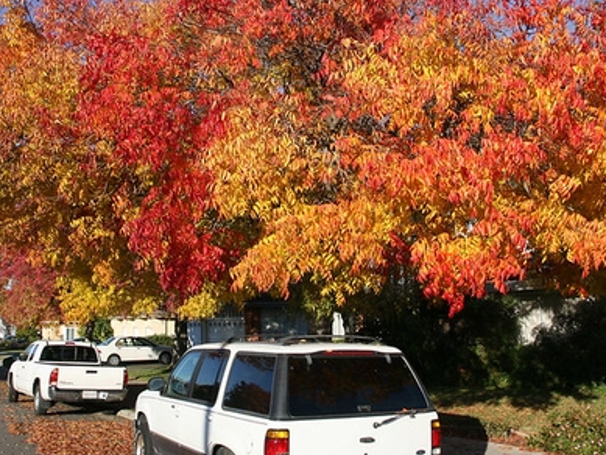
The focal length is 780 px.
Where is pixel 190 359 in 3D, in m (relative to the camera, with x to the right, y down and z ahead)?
(-1.29, 1.51, 8.98)

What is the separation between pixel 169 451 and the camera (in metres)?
8.81

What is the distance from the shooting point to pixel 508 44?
9.21m

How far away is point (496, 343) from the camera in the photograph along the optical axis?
18.0 m

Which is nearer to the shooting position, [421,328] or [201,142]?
[201,142]

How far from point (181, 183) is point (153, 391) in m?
2.62

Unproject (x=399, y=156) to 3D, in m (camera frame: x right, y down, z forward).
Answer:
(1.02, -0.75, 8.16)

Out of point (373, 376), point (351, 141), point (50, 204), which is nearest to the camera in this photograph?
point (373, 376)

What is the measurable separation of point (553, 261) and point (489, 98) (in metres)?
2.70

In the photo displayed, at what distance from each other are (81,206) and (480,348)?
10.1m

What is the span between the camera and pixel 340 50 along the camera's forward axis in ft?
35.3

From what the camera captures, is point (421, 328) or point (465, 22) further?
point (421, 328)

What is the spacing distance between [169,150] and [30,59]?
11.6 ft

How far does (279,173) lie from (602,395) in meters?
9.69

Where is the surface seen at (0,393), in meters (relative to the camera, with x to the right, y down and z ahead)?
(-9.07, 4.97, 23.47)

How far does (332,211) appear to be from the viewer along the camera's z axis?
846cm

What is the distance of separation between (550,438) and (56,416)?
1075 cm

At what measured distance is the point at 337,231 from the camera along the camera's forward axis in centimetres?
841

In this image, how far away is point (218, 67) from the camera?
11.3 metres

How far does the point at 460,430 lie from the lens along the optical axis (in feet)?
41.6

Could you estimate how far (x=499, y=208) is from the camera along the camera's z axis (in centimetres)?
776

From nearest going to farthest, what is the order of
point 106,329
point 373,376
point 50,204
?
point 373,376 < point 50,204 < point 106,329
